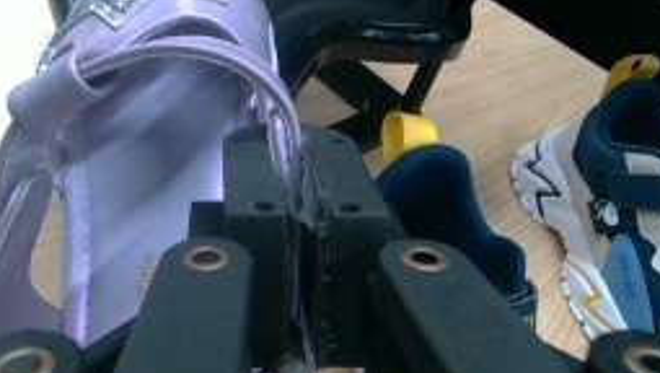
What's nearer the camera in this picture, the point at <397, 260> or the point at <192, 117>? the point at <397, 260>
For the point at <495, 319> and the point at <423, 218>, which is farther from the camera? the point at <423, 218>
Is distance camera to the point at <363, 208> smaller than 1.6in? no
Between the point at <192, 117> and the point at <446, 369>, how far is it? 3.6in
